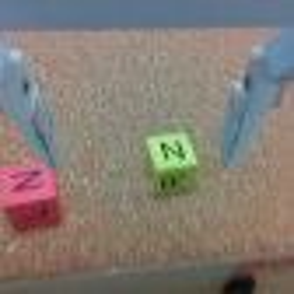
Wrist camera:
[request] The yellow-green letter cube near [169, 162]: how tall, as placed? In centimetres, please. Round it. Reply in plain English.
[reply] As it sits, the yellow-green letter cube near [169, 162] is 4 centimetres tall.
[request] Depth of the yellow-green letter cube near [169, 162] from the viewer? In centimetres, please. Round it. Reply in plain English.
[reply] Looking through the camera, the yellow-green letter cube near [169, 162] is about 28 centimetres away.
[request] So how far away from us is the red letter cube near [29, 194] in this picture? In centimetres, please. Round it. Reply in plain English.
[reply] In camera coordinates, the red letter cube near [29, 194] has a depth of 26 centimetres.
